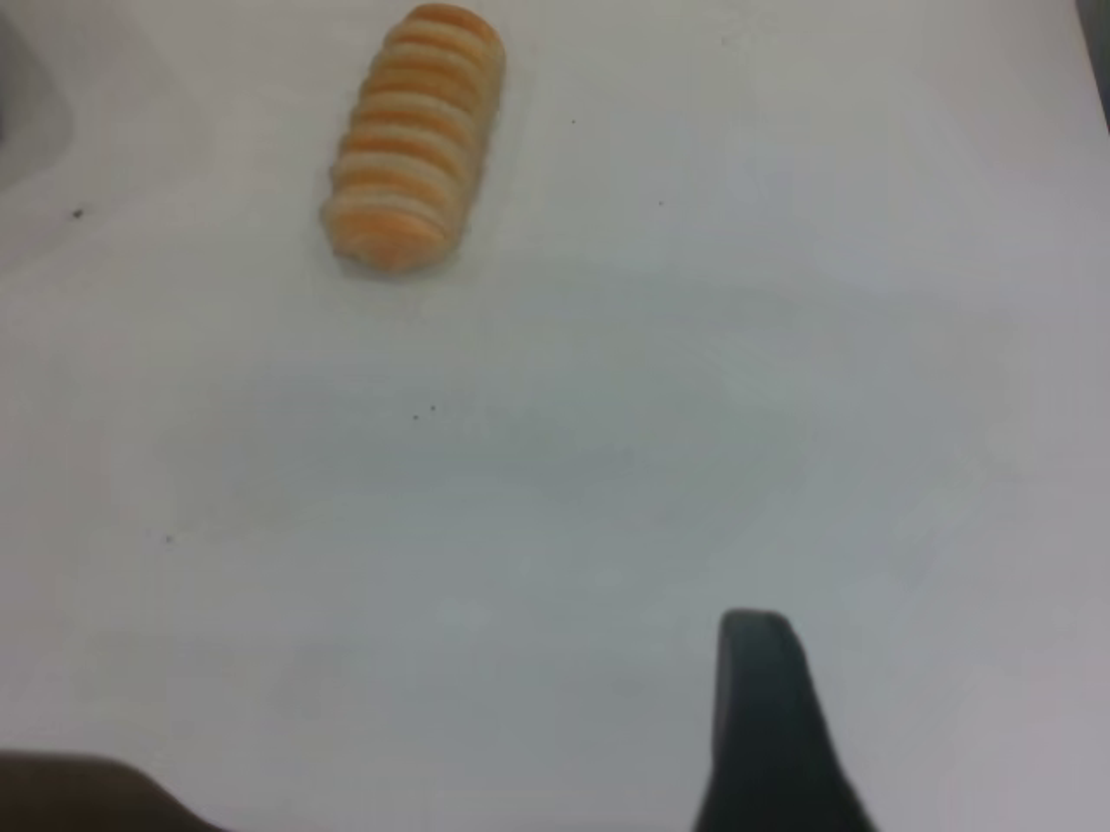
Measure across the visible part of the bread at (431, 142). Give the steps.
True size ≈ 6.3 cm
Endpoints: (350, 117), (483, 158)
Size in pixels = sqrt((483 - 350)^2 + (158 - 117)^2) = 139 px
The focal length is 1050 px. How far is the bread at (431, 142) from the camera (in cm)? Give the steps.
Distance from the camera = focal length * true size / size in pixels = 1050 * 6.3 / 139 = 47.6 cm
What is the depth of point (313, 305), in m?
0.486
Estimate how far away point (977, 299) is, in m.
0.503
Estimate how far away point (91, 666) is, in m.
0.412
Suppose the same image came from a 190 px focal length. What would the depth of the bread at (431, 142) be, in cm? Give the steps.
Distance from the camera = focal length * true size / size in pixels = 190 * 6.3 / 139 = 8.6 cm
